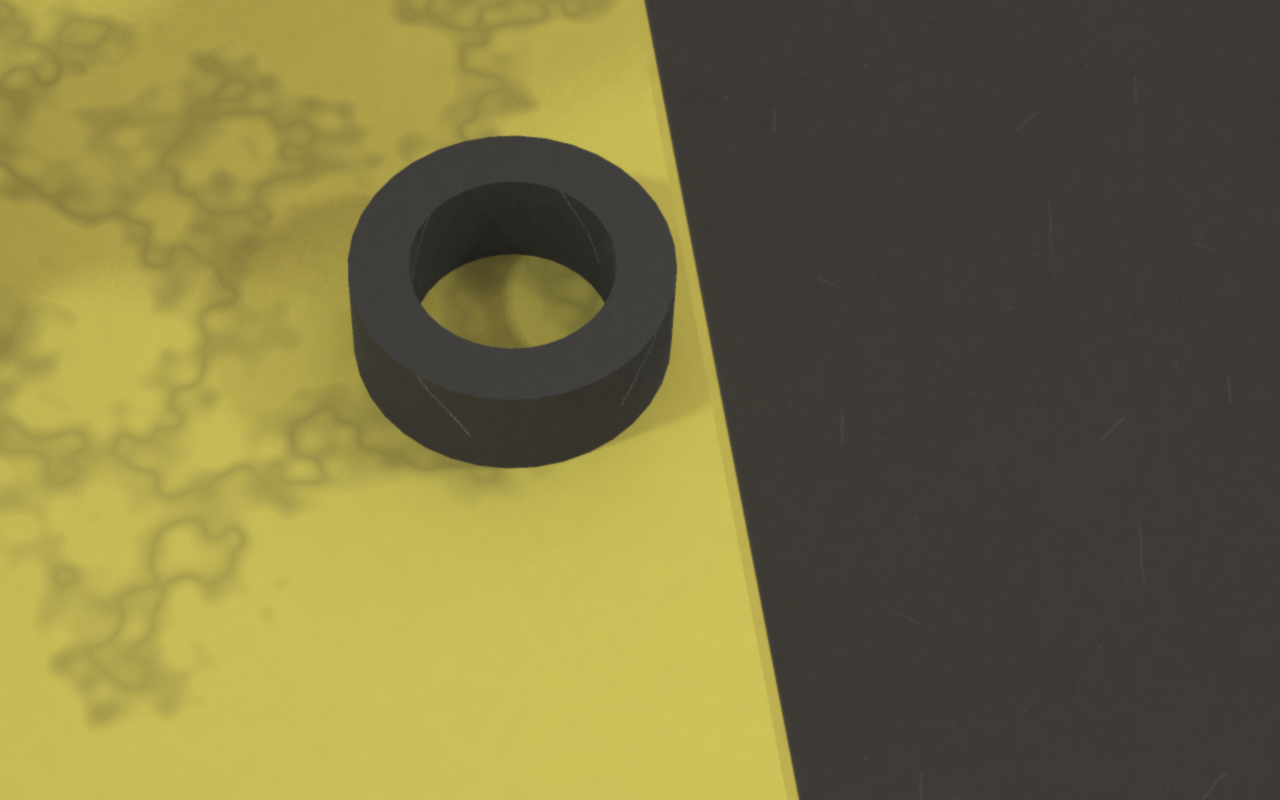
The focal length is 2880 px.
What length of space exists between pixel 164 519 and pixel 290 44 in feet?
0.316

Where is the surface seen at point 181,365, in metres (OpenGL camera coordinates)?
(-0.072, 0.005, -0.453)

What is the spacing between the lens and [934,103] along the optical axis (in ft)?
4.354

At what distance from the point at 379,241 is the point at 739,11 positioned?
3.046 feet

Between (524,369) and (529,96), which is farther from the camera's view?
(529,96)

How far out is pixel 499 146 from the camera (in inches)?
17.93

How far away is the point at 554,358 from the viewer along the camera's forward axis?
433mm

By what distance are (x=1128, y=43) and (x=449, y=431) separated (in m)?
0.965

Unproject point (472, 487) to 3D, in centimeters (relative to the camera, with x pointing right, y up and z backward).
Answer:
(-2.6, -1.3, -44.2)

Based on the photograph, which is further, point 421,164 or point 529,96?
point 529,96

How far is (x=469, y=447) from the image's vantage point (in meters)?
0.441

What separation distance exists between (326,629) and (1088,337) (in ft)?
2.838

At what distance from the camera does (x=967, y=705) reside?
1152 millimetres

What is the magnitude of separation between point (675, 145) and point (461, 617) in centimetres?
89.2

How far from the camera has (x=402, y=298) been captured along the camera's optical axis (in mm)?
438

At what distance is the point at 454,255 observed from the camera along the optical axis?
1.516 ft

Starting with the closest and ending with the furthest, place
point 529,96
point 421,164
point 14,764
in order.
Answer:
point 14,764 < point 421,164 < point 529,96

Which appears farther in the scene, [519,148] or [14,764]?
[519,148]

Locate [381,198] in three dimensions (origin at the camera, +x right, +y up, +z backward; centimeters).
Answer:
(-4.0, 3.1, -44.9)

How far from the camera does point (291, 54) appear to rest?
19.28 inches

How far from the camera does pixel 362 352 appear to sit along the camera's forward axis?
0.444m

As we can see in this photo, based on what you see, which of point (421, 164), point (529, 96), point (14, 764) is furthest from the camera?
point (529, 96)

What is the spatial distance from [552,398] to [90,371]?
77mm
